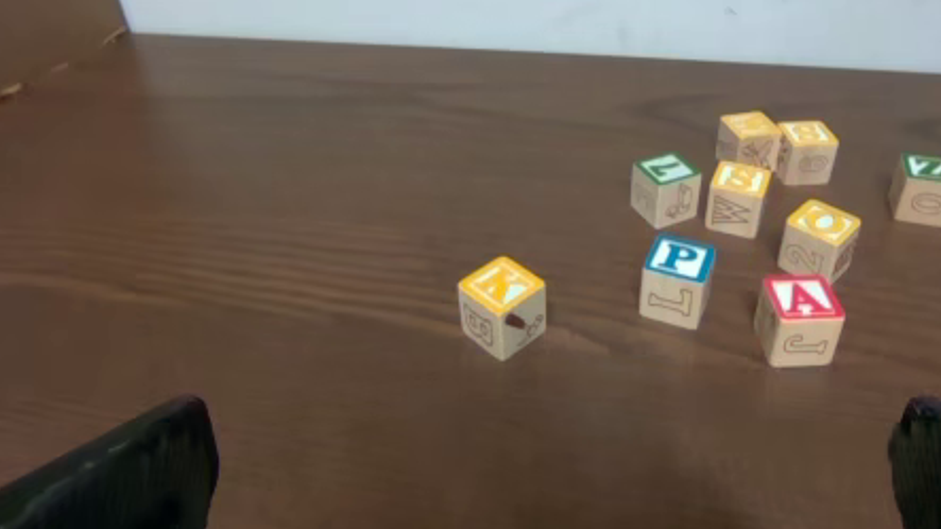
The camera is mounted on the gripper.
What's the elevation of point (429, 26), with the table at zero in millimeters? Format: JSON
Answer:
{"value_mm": 19}
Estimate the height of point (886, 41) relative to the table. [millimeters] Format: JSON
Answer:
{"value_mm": 24}
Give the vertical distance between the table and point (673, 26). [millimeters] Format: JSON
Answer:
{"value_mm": 29}
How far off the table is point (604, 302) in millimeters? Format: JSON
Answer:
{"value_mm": 0}
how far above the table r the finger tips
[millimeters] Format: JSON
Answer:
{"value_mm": 162}
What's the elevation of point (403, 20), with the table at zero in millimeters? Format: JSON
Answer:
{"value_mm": 22}
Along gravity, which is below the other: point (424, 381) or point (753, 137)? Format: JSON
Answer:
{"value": "point (424, 381)"}
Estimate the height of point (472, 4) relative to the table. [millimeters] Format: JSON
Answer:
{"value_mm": 40}
